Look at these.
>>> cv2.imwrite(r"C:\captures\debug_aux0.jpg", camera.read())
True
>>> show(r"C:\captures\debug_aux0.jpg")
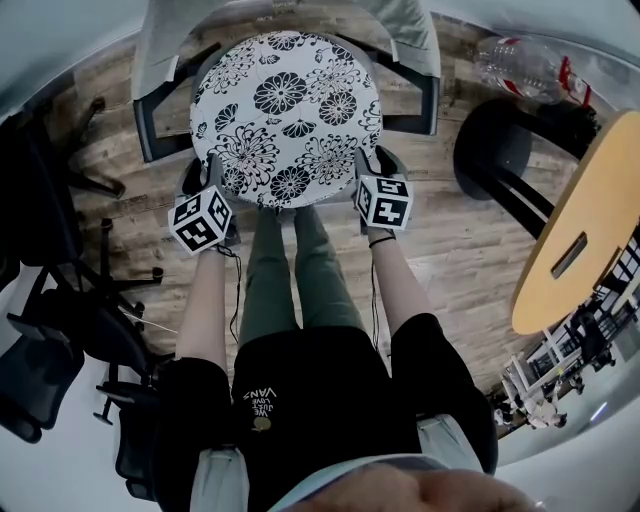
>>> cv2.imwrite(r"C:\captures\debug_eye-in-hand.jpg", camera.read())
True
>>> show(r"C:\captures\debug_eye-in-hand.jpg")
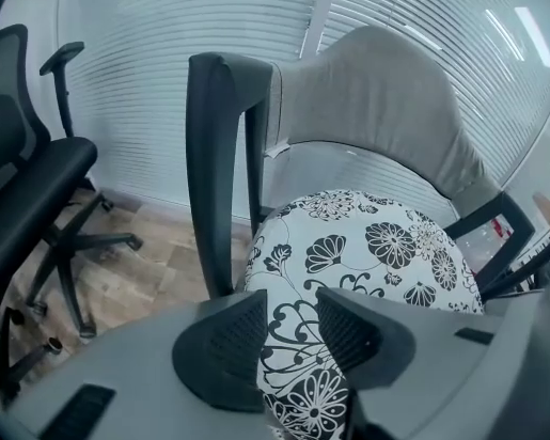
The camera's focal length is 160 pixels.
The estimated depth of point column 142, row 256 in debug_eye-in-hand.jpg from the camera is 575 mm.
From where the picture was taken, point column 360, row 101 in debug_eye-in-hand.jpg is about 229 mm away.
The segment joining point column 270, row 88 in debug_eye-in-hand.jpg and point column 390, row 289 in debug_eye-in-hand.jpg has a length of 264 mm.
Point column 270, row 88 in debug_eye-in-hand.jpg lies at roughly 134 mm from the camera.
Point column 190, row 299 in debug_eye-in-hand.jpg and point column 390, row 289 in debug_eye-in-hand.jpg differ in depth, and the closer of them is point column 390, row 289 in debug_eye-in-hand.jpg.
